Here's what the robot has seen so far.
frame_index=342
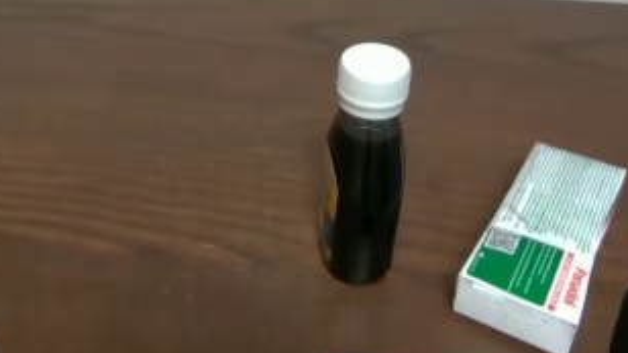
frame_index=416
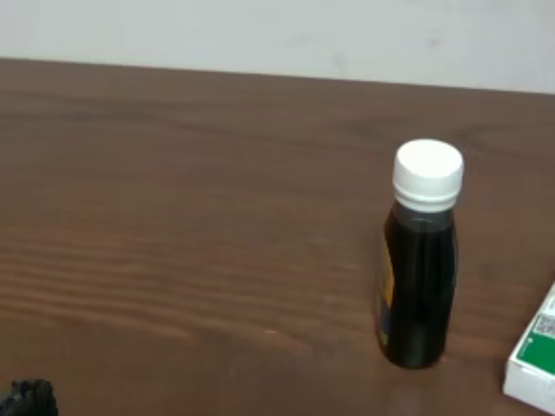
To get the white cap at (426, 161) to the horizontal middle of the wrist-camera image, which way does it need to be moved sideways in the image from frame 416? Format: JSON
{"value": "left"}
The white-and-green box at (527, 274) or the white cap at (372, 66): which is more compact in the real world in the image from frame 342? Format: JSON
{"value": "white cap"}
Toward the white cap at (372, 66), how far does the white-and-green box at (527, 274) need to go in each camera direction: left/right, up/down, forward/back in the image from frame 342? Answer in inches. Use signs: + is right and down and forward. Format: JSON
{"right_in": -3, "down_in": -4, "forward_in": -1}
